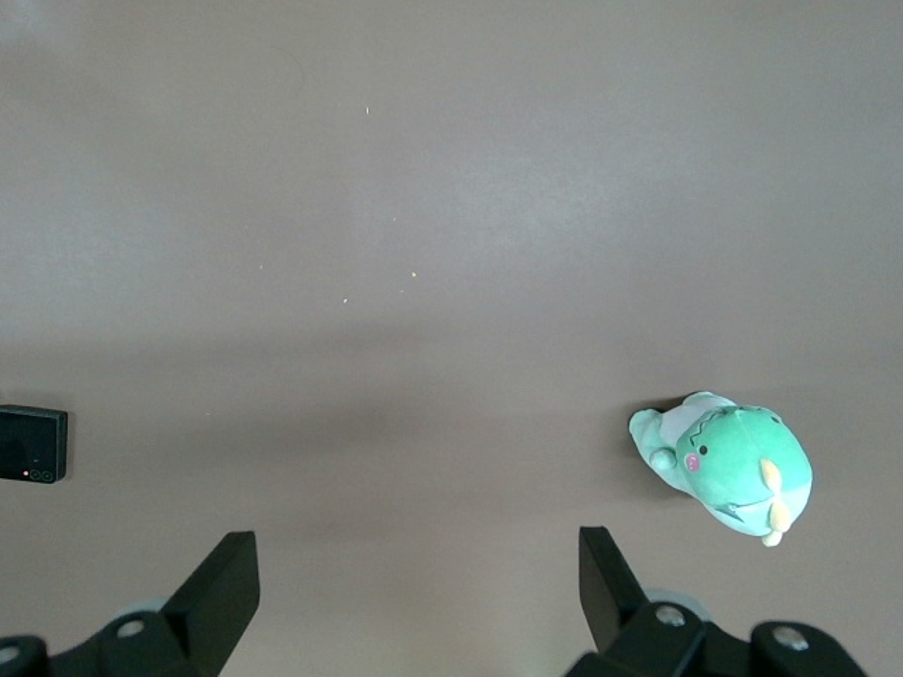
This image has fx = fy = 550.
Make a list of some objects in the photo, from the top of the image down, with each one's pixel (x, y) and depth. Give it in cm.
black electronic box: [33, 440], 60.5 cm
green dinosaur plush toy: [744, 464], 44.2 cm

